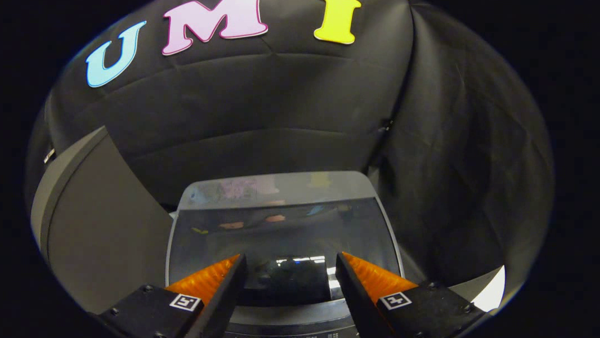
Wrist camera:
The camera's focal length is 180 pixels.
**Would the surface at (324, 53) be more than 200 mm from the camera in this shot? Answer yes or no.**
yes

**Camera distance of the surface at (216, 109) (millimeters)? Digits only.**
588

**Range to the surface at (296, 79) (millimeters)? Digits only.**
572

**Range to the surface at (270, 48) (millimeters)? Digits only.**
460

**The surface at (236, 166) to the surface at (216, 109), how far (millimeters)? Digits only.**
334

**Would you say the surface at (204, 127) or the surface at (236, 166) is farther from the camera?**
surface at (236, 166)

